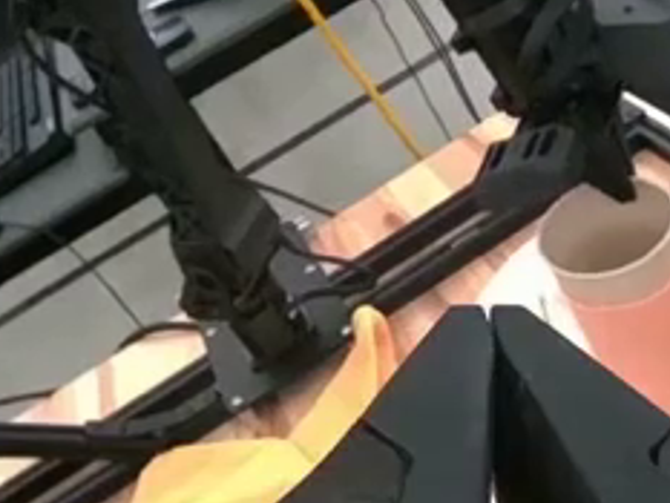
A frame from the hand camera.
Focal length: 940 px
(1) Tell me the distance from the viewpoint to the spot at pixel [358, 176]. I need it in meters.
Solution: roughly 2.668 meters
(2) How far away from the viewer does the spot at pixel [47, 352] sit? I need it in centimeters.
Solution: roughly 280.4 centimeters
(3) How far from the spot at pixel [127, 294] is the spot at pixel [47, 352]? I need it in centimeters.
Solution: roughly 27.8 centimeters
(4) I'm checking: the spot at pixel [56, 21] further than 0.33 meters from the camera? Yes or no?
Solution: yes
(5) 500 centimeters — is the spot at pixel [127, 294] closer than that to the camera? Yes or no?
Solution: yes
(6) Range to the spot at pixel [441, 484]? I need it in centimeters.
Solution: roughly 6.7 centimeters
